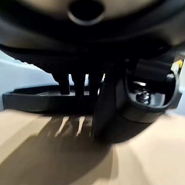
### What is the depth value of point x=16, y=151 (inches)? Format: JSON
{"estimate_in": 3.6}

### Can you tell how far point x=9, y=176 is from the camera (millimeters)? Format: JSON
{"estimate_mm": 74}

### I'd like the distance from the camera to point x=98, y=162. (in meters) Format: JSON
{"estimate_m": 0.088}

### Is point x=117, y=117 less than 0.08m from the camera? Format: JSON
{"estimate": true}

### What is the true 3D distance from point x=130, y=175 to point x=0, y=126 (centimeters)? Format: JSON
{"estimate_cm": 14.6}

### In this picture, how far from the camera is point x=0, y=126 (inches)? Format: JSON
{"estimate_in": 5.3}

